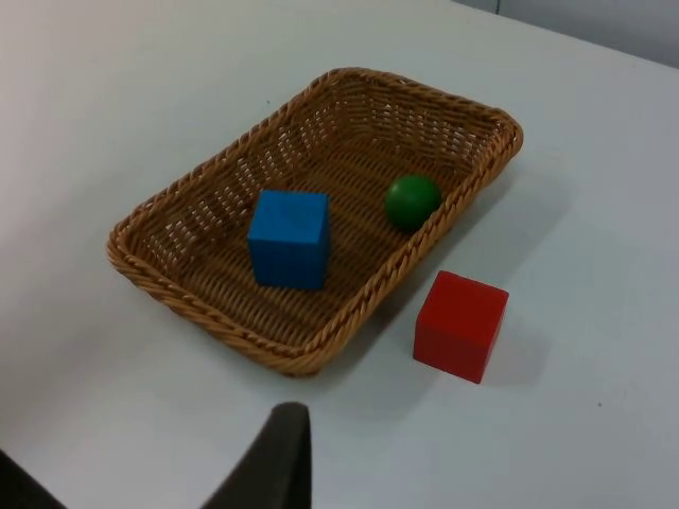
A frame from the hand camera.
the blue cube at <289, 235> span across: 6 cm.
the red cube at <460, 315> grip opening: 5 cm.
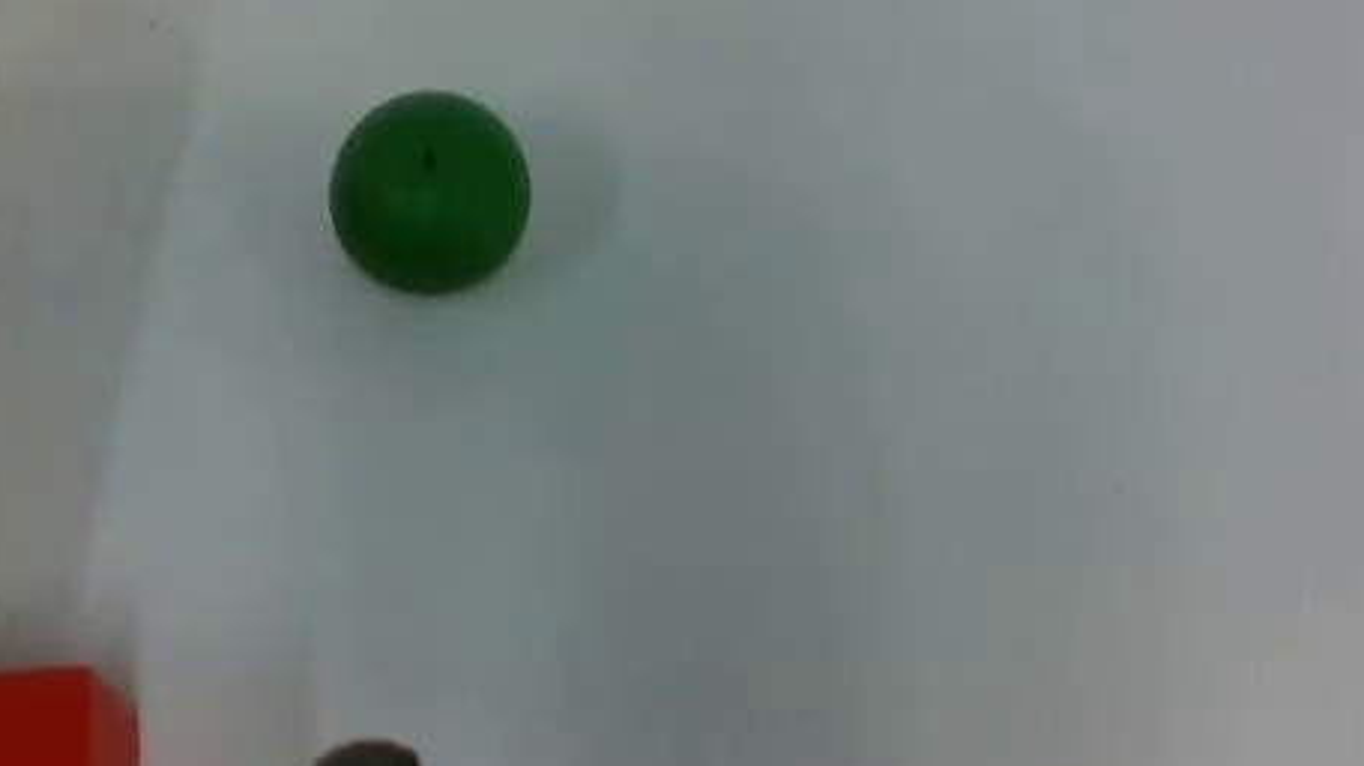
the green ball at <432, 175> span across: 4 cm.
